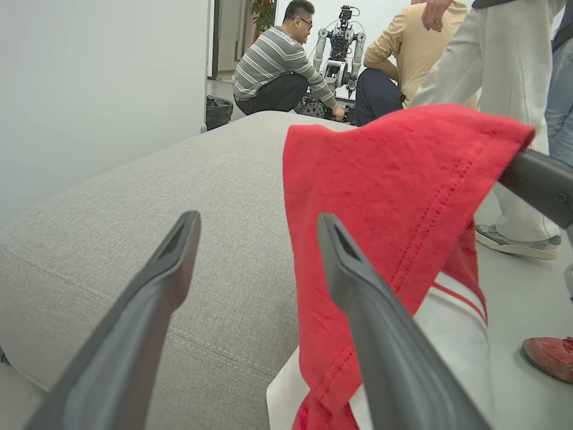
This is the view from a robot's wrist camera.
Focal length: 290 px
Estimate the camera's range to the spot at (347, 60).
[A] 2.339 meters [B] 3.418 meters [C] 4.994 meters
A
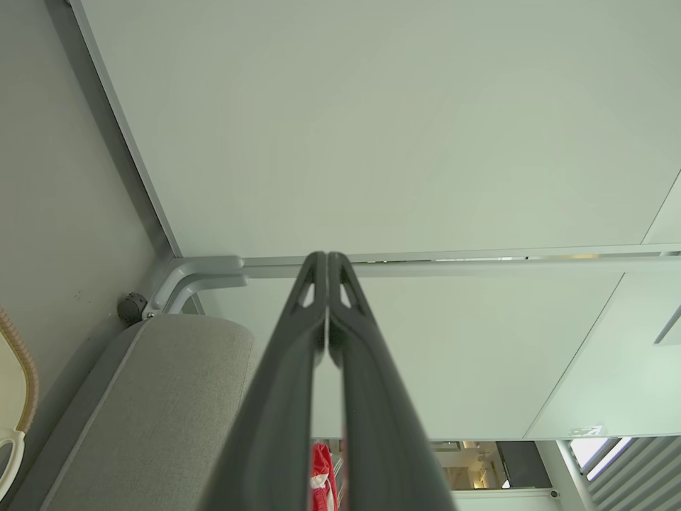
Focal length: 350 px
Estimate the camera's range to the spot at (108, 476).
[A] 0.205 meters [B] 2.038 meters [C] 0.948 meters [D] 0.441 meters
D
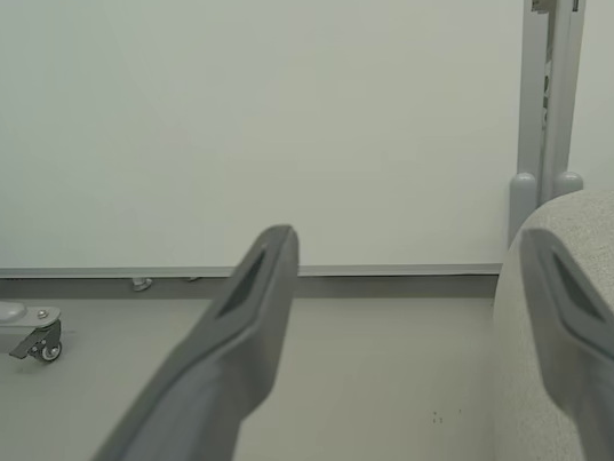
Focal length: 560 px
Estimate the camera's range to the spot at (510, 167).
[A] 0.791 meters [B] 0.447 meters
A
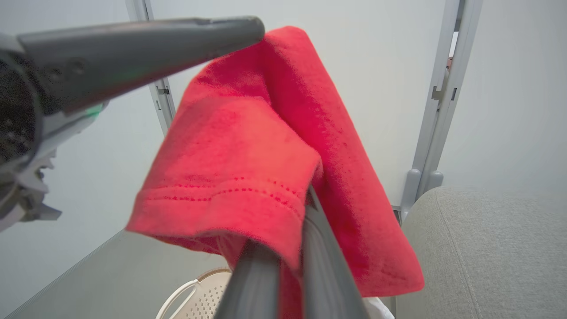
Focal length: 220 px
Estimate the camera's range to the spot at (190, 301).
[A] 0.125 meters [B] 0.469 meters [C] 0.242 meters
B
